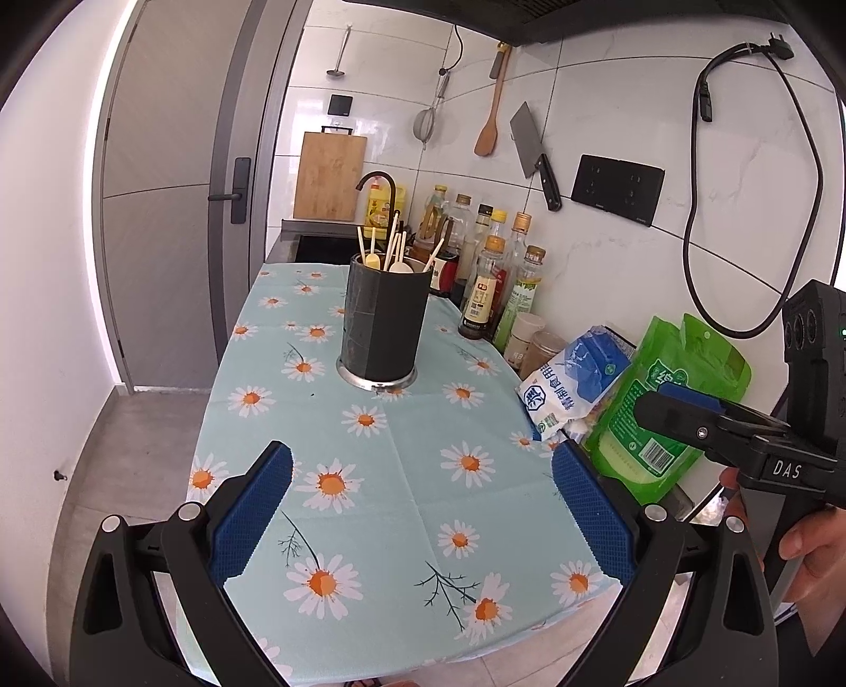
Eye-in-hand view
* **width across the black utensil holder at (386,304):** 4.0 inches.
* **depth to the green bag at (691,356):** 11.1 inches.
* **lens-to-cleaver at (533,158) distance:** 21.6 inches.
